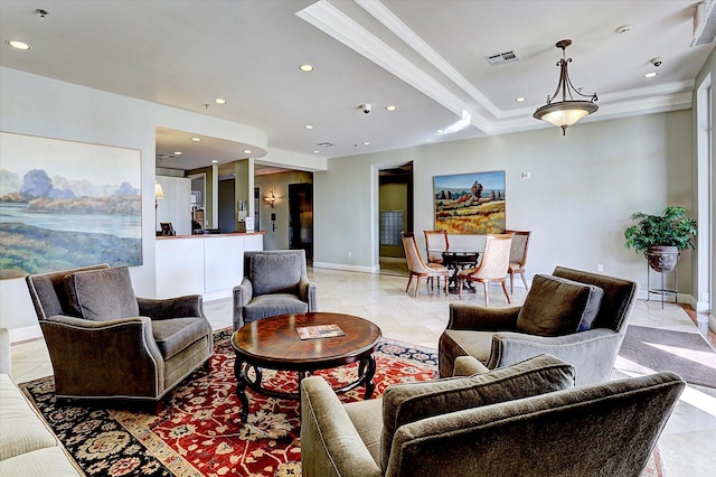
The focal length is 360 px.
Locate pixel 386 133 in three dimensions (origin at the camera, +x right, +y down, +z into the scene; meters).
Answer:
(0.52, -1.91, 6.66)

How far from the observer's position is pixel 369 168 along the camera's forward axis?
8.52 m

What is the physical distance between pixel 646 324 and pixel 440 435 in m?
4.87

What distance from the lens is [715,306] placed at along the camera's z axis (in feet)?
13.2

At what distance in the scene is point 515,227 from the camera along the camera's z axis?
6715mm

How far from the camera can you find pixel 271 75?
154 inches

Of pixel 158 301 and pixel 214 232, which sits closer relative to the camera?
pixel 158 301

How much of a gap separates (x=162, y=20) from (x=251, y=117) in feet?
8.60

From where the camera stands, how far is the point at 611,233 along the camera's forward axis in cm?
584

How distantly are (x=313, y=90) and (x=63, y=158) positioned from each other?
290cm

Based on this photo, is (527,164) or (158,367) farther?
(527,164)

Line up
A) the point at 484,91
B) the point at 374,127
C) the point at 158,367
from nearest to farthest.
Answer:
the point at 158,367 → the point at 484,91 → the point at 374,127

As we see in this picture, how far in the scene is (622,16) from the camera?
327 cm

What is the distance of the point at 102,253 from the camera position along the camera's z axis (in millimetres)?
4348

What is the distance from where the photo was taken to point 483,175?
22.9 feet

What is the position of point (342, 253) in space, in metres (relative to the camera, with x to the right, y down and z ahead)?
(-0.38, 0.38, 9.09)

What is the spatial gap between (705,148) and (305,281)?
17.7 ft

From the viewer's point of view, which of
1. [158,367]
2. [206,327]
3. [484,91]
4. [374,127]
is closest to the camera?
[158,367]

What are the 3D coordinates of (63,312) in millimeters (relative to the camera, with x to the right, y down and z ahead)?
(-1939, 489, 2393)

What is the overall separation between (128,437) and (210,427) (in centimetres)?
43

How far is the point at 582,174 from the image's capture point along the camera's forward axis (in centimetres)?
605

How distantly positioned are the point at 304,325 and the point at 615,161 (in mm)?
5786

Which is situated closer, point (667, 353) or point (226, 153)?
point (667, 353)
